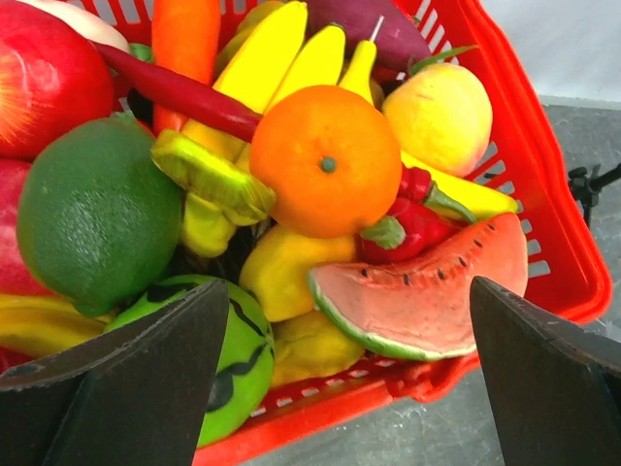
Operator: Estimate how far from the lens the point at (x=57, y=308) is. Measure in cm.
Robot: Roughly 23.9 cm from the viewpoint.
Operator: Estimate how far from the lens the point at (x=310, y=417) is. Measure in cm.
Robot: Roughly 21.1 cm from the viewpoint.
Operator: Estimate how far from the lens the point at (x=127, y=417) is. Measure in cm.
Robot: Roughly 8.6 cm from the viewpoint.
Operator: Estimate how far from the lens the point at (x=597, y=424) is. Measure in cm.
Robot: Roughly 6.7 cm from the viewpoint.
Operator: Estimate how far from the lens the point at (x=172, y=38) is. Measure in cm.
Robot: Roughly 27.3 cm from the viewpoint.
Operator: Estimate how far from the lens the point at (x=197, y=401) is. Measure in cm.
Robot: Roughly 12.1 cm from the viewpoint.
